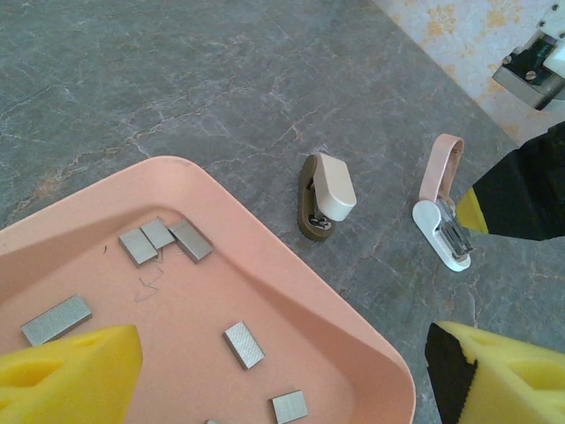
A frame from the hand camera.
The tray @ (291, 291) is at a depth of 0.193 m.
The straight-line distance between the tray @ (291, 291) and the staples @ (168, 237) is 0.078 m.
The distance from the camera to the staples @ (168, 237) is 0.201 m.
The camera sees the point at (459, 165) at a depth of 0.395 m.
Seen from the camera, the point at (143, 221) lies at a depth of 0.204 m.
